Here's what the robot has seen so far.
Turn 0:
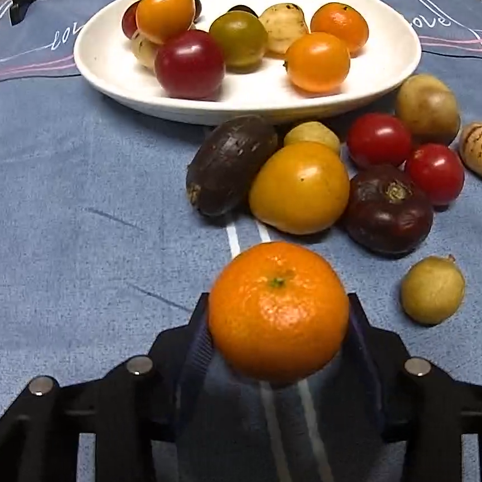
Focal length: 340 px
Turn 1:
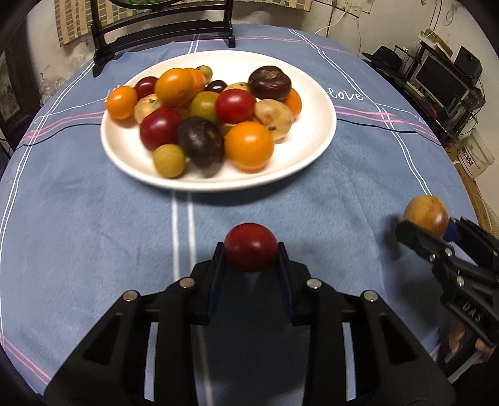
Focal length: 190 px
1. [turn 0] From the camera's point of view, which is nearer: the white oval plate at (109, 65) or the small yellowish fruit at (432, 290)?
The small yellowish fruit
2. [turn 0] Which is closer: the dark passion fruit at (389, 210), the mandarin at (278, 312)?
The mandarin
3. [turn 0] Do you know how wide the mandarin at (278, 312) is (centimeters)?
4.3 cm
